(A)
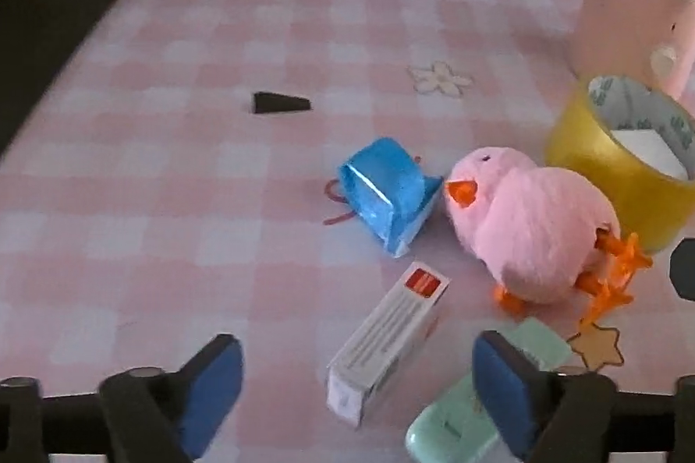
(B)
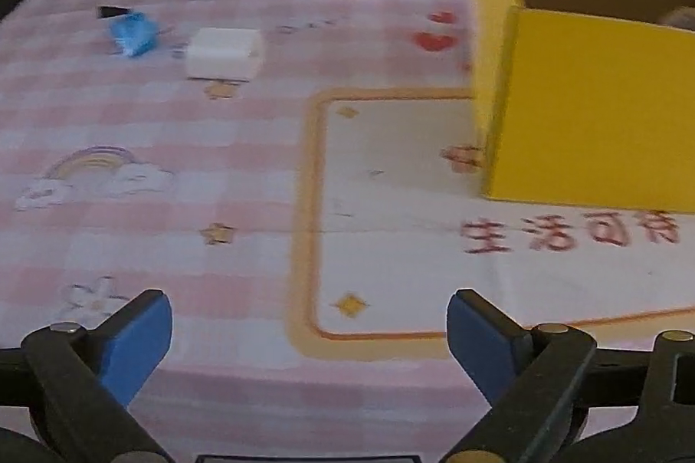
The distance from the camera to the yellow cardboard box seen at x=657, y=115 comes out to 9.9 in.
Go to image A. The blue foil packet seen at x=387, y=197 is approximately 1.7 in in width.
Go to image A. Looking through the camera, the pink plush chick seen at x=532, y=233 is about 8.2 in away.
